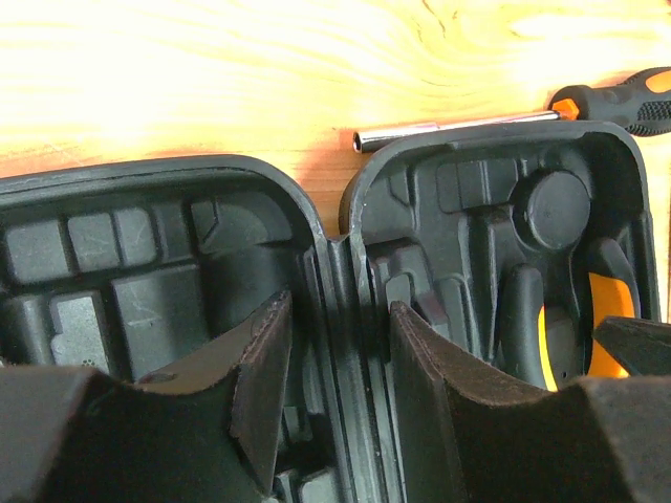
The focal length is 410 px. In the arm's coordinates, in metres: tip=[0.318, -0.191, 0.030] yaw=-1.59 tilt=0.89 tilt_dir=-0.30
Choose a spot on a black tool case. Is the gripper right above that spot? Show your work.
Black tool case: pixel (161, 254)
Going straight down, the gripper lands at: (339, 306)
Gap right in the image ≈ -0.060 m
Gap up in the image ≈ 0.018 m
Image right, in the arm's axes = (cos(yaw), sin(yaw)) = (cos(-1.59), sin(-1.59)) = (-0.019, -1.000)
Image up, in the arm's axes = (-sin(yaw), cos(yaw)) = (1.000, -0.019)
Move = gap right · image right + gap up · image up = -0.060 · (-0.019, -1.000) + 0.018 · (1.000, -0.019) = (0.019, 0.060) m
Goal = tip + move = (0.318, -0.191) + (0.019, 0.060) = (0.337, -0.131) m
Length of the move = √(0.019² + 0.060²) = 0.063 m
Lined up (within 0.02 m)? 0.063 ≥ 0.02, so no
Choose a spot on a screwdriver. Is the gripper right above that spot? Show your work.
Screwdriver: pixel (636, 104)
Going straight down, the gripper lands at: (339, 306)
Gap right in the image ≈ 0.138 m
Gap up in the image ≈ 0.090 m
Image right, in the arm's axes = (cos(yaw), sin(yaw)) = (cos(-1.59), sin(-1.59)) = (-0.019, -1.000)
Image up, in the arm's axes = (-sin(yaw), cos(yaw)) = (1.000, -0.019)
Move = gap right · image right + gap up · image up = 0.138 · (-0.019, -1.000) + 0.090 · (1.000, -0.019) = (0.087, -0.140) m
Goal = tip + move = (0.318, -0.191) + (0.087, -0.140) = (0.405, -0.331) m
Length of the move = √(0.087² + (-0.140)²) = 0.165 m
Lined up (within 0.02 m)? 0.165 ≥ 0.02, so no
